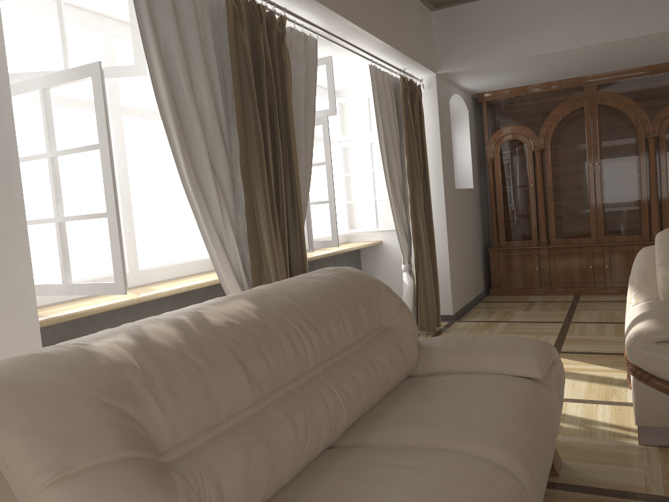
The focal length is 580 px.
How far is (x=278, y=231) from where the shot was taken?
9.39 ft

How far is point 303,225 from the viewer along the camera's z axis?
3.09 meters

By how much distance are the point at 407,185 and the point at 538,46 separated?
1599 millimetres

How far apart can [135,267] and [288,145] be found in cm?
112

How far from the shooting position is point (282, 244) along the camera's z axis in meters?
3.03

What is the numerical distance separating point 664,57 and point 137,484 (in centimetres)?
601

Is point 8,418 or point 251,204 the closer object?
point 8,418

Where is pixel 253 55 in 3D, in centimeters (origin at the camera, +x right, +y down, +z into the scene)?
(-40, -95, 283)

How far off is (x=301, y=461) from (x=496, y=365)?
3.37 ft

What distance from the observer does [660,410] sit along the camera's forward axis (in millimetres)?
2514

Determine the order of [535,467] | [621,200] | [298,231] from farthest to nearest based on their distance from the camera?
[621,200], [298,231], [535,467]

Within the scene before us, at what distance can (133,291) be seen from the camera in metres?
3.10

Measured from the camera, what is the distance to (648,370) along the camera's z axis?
249 centimetres

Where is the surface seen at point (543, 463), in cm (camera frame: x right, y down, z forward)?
(61, 62, 170)

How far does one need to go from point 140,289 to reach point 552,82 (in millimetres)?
4933

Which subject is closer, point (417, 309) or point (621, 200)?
point (417, 309)

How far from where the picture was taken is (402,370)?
218 centimetres

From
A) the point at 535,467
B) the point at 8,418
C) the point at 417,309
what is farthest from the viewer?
the point at 417,309

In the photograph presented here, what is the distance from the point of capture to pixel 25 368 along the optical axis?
1.15 meters

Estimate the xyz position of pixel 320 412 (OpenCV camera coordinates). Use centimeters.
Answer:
(-4, 45, 162)

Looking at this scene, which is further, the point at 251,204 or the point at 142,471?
the point at 251,204

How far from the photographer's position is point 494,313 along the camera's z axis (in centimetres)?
567

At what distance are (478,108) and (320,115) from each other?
131 inches
